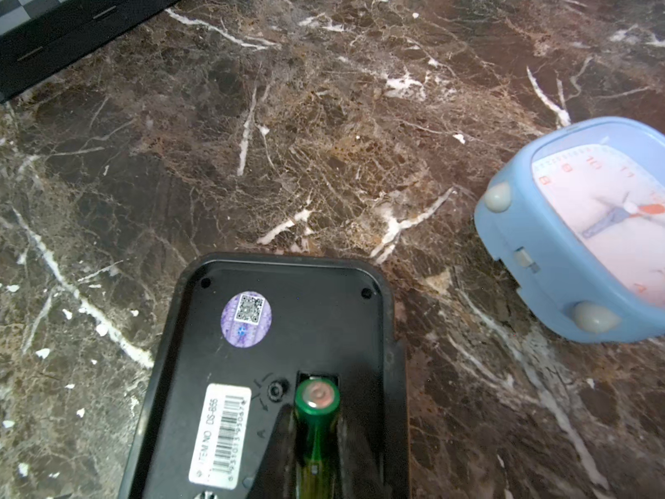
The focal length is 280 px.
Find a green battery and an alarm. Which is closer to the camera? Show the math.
Green battery: pixel (317, 399), depth ≈ 8.0 cm
Alarm: pixel (594, 212), depth ≈ 12.8 cm
Comparison: 8.0 < 12.8
Answer: green battery
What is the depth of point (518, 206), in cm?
12.4
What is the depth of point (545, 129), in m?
0.191
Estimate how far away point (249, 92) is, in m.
0.234
